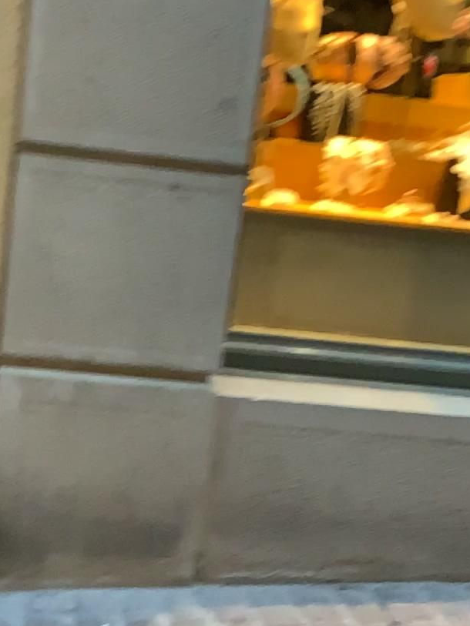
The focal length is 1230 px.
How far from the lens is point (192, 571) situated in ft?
9.63

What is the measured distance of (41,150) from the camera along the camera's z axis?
2.70 m

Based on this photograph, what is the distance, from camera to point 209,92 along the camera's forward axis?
8.98 ft

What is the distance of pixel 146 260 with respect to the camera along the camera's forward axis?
2.79 meters

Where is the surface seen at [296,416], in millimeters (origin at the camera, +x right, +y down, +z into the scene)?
(143, 243, 2908)

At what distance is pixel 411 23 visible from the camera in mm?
3414

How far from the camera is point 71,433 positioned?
2814 mm

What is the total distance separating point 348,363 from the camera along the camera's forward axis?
3102 mm

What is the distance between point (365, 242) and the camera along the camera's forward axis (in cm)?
323

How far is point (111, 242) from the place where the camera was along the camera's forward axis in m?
2.76
